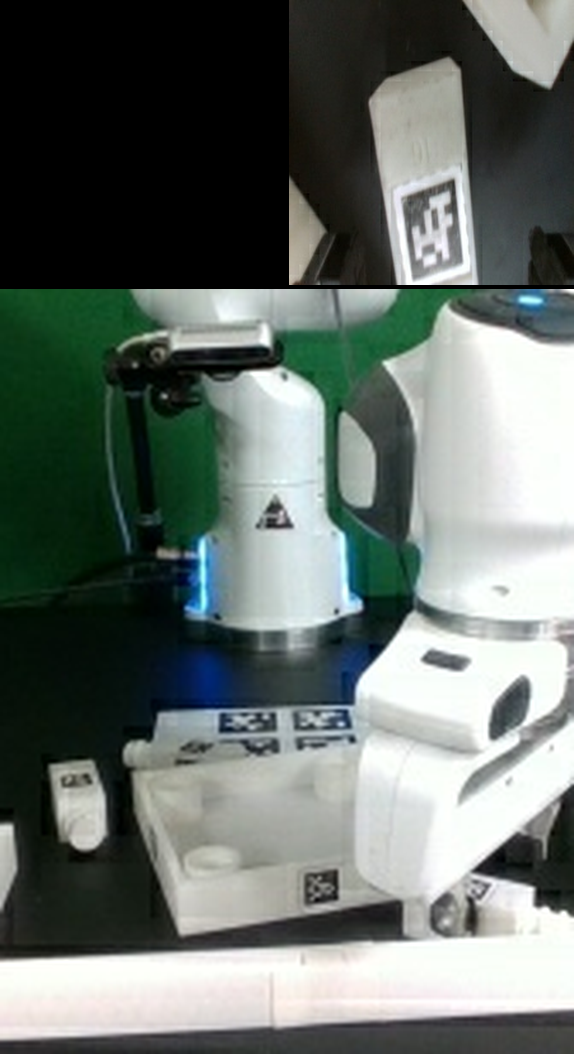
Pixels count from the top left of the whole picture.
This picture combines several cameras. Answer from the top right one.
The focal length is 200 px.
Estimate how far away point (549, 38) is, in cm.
6.2
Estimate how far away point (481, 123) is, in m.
0.096
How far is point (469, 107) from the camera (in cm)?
9.5
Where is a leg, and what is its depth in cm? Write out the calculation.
Pixel: (420, 140)
Edge pixels: (381, 177), (467, 170)
Size in the image = sqrt((467 - 381)^2 + (177 - 170)^2) = 86 px
Physical size: about 3.0 cm
Distance = focal length * physical size / size in the image = 200 * 3.0 / 86 = 7.0 cm
